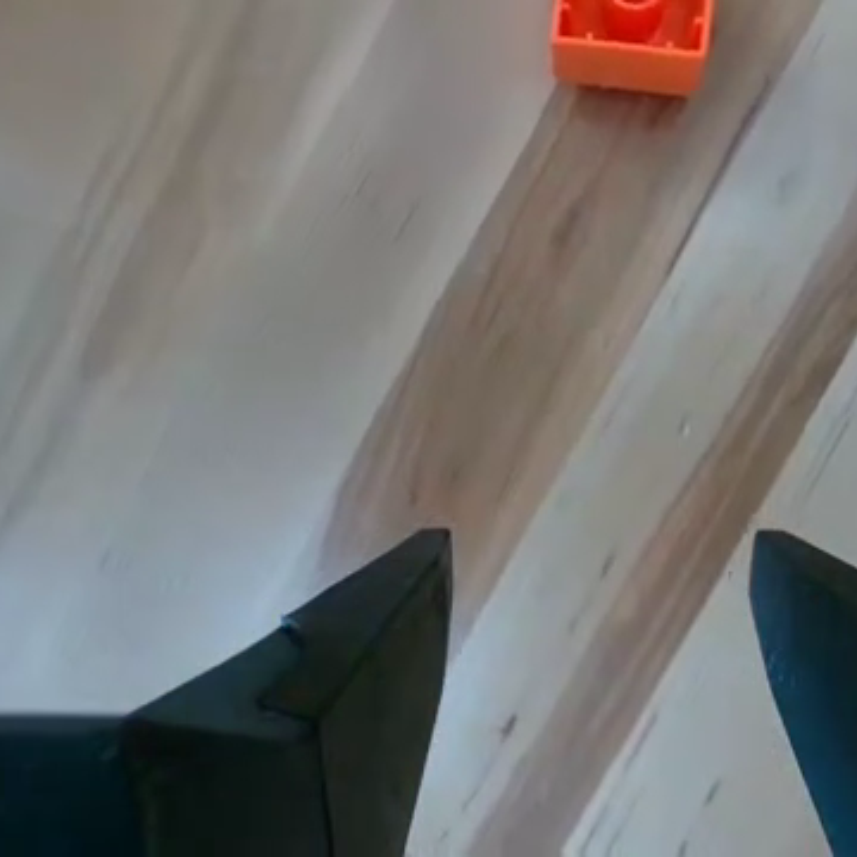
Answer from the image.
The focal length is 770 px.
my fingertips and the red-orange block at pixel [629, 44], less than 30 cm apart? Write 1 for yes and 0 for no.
1
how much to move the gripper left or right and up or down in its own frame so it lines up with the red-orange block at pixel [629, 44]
right: 0.8 cm; up: 7.8 cm
